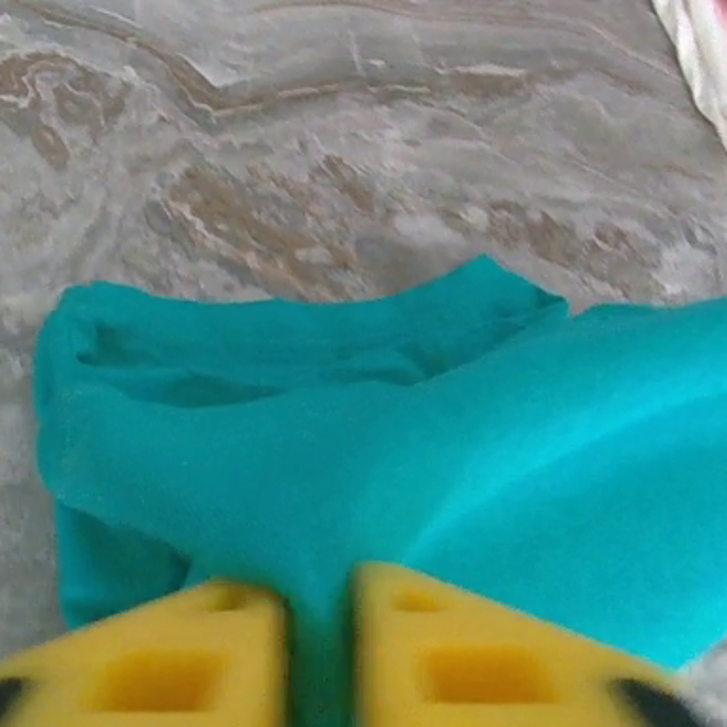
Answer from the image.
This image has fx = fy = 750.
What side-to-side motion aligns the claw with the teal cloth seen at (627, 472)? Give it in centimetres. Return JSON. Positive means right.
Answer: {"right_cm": 5.4}
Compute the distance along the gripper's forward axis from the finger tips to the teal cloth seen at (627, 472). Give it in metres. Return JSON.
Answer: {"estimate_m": 0.038}
